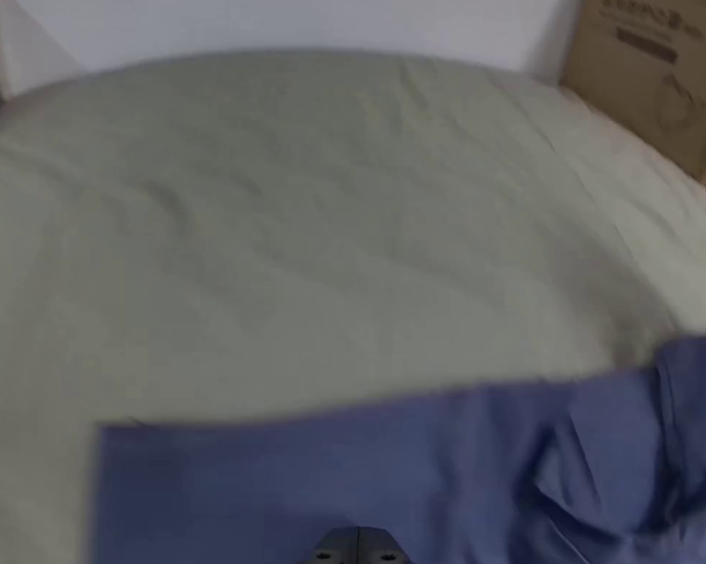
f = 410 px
distance from camera to the spot at pixel (665, 264) in centimetres? Number only.
Answer:
33
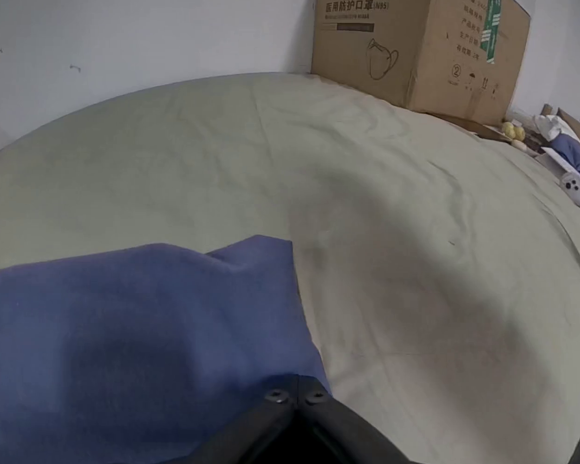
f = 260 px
distance from camera to the spot at pixel (250, 429) in centimetres? Number only.
Answer:
6
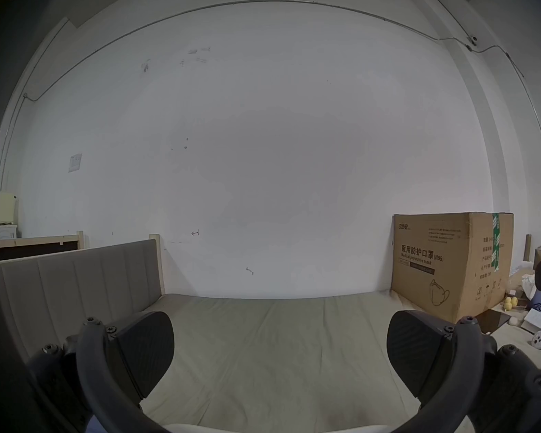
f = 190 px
distance from camera to the spot at pixel (323, 369) in centimetres? Number only.
Answer:
46
